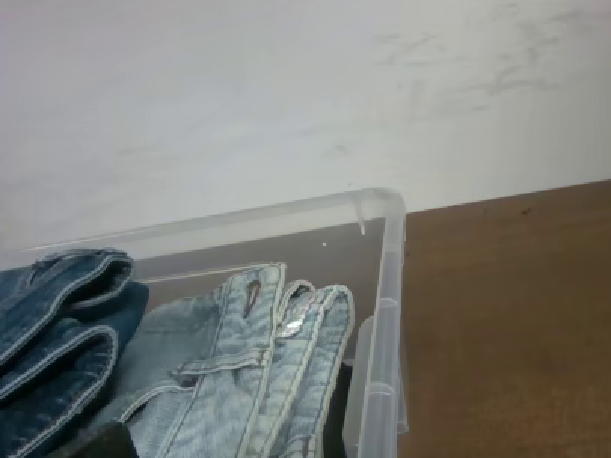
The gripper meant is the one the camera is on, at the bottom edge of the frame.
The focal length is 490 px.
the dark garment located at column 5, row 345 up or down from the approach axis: down
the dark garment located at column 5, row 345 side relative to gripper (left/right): left
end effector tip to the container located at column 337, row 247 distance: 0.257 m
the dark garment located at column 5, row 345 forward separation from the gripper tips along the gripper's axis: 0.115 m
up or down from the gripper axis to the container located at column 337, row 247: down
